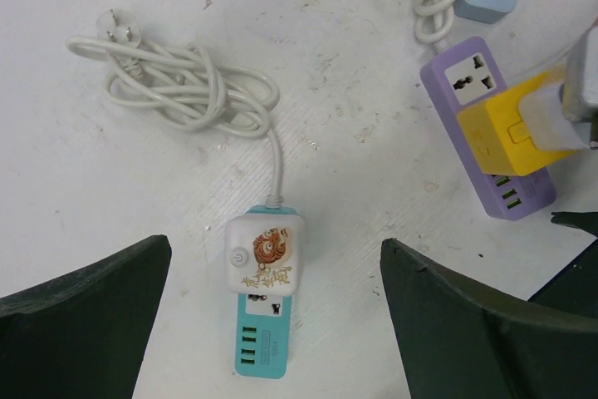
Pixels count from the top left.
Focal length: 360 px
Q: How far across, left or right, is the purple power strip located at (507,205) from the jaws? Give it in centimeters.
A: Should be 19.6 cm to the right.
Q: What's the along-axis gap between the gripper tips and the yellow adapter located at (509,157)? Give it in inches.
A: I'd say 4.0 in.
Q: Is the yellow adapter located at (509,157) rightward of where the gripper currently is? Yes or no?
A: yes
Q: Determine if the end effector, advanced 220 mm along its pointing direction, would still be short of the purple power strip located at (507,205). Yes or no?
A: no
